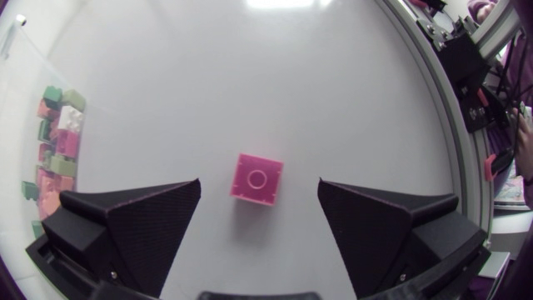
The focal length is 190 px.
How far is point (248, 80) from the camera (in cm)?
17.3
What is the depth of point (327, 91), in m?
0.166
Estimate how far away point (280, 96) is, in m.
0.167
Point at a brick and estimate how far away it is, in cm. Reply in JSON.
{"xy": [257, 177], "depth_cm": 13.1}
